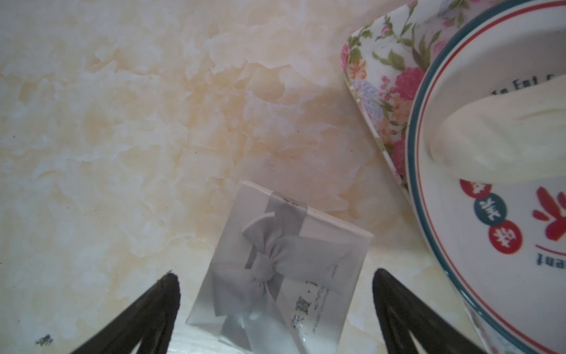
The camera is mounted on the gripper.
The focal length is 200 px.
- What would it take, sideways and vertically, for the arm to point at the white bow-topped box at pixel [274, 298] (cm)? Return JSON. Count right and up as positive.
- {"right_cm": -0.1, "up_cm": -0.9}
